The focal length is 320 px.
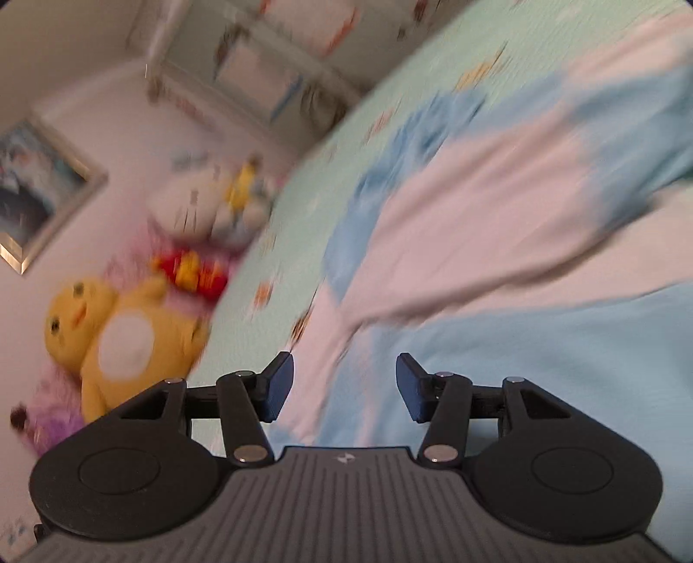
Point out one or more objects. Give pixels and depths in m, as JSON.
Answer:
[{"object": "garment", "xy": [542, 355], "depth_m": 0.129}]

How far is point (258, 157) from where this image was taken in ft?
7.20

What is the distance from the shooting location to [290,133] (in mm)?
2230

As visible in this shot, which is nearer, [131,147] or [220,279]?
[220,279]

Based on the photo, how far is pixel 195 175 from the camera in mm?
1292

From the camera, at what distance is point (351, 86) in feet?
6.25

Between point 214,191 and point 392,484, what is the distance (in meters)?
1.43

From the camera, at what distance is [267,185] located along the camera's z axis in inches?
53.43

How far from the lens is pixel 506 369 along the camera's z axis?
0.459 feet

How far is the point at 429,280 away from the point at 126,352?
908 millimetres

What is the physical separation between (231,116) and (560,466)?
2.66 meters

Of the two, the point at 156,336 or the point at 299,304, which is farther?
the point at 156,336

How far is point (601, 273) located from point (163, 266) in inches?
53.23

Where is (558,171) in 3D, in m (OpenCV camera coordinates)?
(0.143, -0.076, 0.178)

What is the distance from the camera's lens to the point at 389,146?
446 mm

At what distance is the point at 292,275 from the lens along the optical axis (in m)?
0.54

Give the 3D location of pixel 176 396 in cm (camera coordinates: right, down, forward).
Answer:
(-4.5, 2.9, 7.2)

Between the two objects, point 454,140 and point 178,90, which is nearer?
point 454,140
